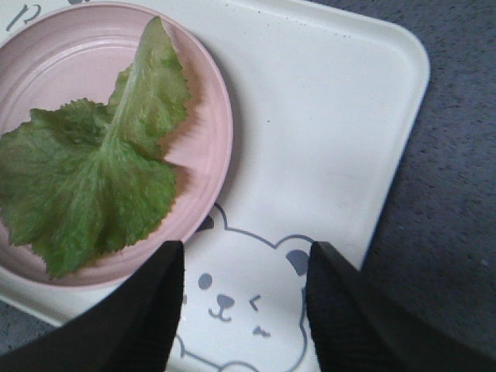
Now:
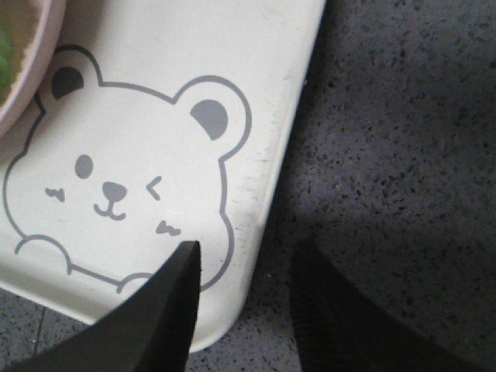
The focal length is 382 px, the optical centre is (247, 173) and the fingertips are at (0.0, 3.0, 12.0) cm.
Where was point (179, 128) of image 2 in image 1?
[277, 264]
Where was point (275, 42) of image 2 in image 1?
[345, 222]
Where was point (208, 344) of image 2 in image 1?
out of view
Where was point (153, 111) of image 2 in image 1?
[260, 251]
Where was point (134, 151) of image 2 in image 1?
[243, 275]
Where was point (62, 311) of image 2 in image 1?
out of view
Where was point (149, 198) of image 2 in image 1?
[250, 309]
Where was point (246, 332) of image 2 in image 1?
out of view
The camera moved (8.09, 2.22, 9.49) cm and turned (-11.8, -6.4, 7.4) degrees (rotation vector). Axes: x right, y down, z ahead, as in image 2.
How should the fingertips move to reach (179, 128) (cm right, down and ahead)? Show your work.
Match in image 1: (277, 264)
Lens distortion: small
Without the rotation = (277, 264) rotated by (11.8, 6.4, -7.4) degrees = (326, 177)
Shift in x = 326 - 179 = 147 px
Pixels from centre = 326 - 247 = 79 px
Depth = (focal length * move right - pixels from centre * move ahead) / shift = (382 * 8.09 - 79 * 9.49) / 147 = (3090.38 - 749.71) / 147 = 2340.67 / 147 = 15.9 cm
Right of the camera = (x - centre x) * depth / focal length = (179 - 247) * 15.9 / 382 = -2.8 cm
Down from the camera = (y - centre y) * depth / focal length = (128 - 173) * 15.9 / 382 = -1.9 cm
From the fingertips = (right, down, depth) - fingertips = (-2.8, -1.9, 15.9) - (0.0, 3.0, 12.0) = (-2.8, -4.9, 3.9) cm
Between the fingers? no
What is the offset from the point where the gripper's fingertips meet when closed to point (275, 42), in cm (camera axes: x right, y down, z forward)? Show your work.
Match in image 1: (345, 222)
Lens distortion: small
Without the rotation = (345, 222) rotated by (11.8, 6.4, -7.4) degrees = (392, 127)
Shift in x = 392 - 275 = 117 px
Pixels from centre = 392 - 247 = 145 px
Depth = (focal length * move right - pixels from centre * move ahead) / shift = (382 * 8.09 - 145 * 9.49) / 117 = (3090.38 - 1376.05) / 117 = 1714.33 / 117 = 14.7 cm
Right of the camera = (x - centre x) * depth / focal length = (275 - 247) * 14.7 / 382 = 1.1 cm
Down from the camera = (y - centre y) * depth / focal length = (42 - 173) * 14.7 / 382 = -5.0 cm
From the fingertips = (right, down, depth) - fingertips = (1.1, -5.0, 14.7) - (0.0, 3.0, 12.0) = (1.1, -8.0, 2.7) cm
Between the fingers? no
